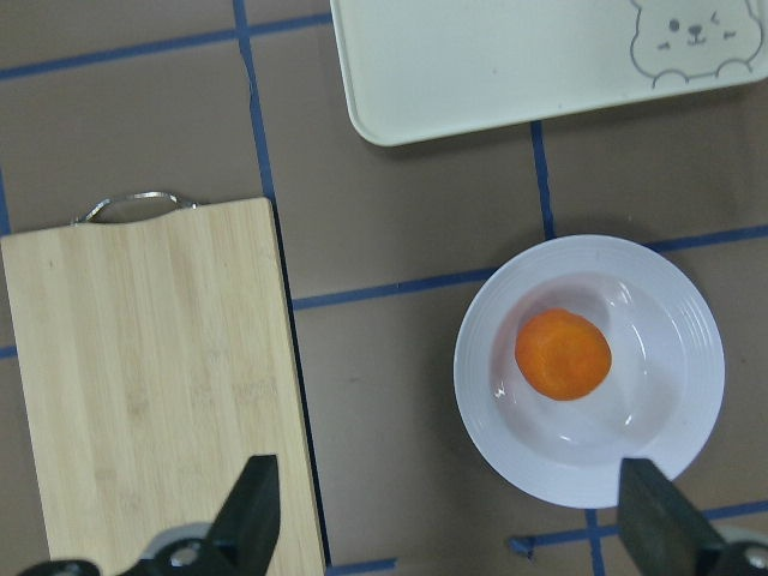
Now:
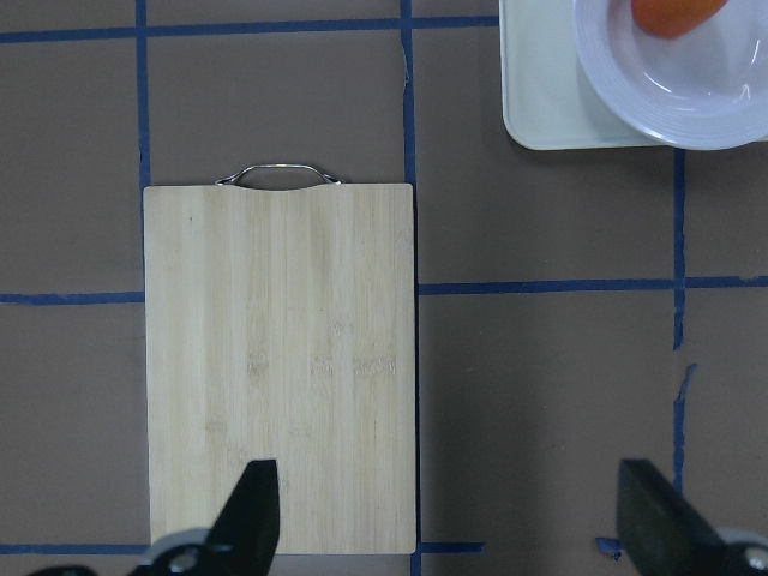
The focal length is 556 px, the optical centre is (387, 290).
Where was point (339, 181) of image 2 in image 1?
[194, 205]
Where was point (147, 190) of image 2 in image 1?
[3, 239]
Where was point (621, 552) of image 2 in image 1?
[534, 550]
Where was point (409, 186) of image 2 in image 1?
[264, 200]
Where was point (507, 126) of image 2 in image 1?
[355, 125]
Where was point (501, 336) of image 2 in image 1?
[383, 341]
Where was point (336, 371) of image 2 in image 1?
[217, 400]
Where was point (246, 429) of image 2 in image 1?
[134, 471]
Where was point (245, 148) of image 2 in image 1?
[98, 185]
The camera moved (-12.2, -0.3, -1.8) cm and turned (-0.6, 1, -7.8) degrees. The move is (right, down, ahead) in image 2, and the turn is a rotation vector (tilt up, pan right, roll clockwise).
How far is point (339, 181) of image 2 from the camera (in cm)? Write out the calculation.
Match in image 1: (194, 205)
Lens distortion: small
Without the rotation = (194, 205) rotated by (0.6, -1, 7.8) degrees = (197, 172)
Shift in x = 197 - 339 = -142 px
Pixels from centre = 197 - 387 = -190 px
Depth = (focal length · move right - pixels from centre · move ahead) / shift = (556 · (-12.2) - (-190) · (-1.8)) / (-142) = (-6783.2 - 342) / (-142) = -7125.2 / (-142) = 50.2 cm
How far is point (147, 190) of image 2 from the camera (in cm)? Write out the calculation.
Match in image 1: (3, 239)
Lens distortion: small
Without the rotation = (3, 239) rotated by (0.6, -1, 7.8) degrees = (-1, 179)
Shift in x = -1 - 147 = -148 px
Pixels from centre = -1 - 387 = -388 px
Depth = (focal length · move right - pixels from centre · move ahead) / shift = (556 · (-12.2) - (-388) · (-1.8)) / (-148) = (-6783.2 - 698.4) / (-148) = -7481.6 / (-148) = 50.6 cm
